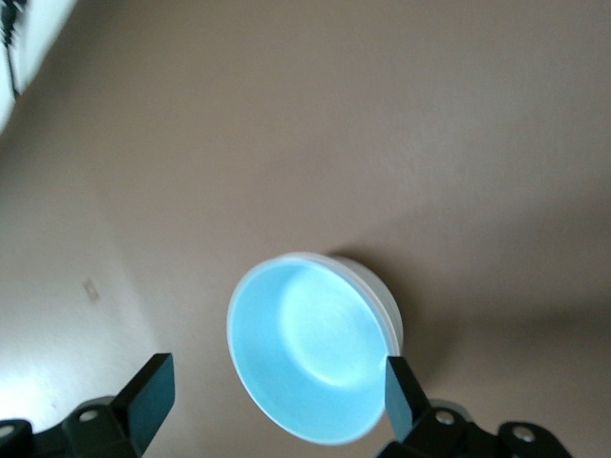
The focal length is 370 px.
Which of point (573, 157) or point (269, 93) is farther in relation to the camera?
point (269, 93)

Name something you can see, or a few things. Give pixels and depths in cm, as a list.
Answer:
- blue bowl (311, 358): 28.5 cm
- white bowl (388, 296): 26.0 cm

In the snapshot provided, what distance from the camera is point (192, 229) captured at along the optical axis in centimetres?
37.0

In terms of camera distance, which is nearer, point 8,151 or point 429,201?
point 429,201

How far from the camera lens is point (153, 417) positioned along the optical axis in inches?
5.09

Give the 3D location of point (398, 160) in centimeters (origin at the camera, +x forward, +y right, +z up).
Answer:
(25.5, 6.3, 4.8)

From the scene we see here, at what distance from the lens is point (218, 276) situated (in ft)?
1.175

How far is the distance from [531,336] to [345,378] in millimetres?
127

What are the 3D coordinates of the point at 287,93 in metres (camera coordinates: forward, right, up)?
(0.294, -0.016, 0.110)

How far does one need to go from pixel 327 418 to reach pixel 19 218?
0.586m

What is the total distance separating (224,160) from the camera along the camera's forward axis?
337mm

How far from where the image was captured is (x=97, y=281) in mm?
472

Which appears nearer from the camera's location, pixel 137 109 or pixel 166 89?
pixel 166 89

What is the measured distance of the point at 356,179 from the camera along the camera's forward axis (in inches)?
10.74

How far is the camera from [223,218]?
346mm

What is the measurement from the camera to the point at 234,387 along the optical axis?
366mm

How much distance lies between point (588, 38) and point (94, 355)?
598 millimetres

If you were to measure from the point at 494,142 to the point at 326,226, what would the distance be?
0.426ft
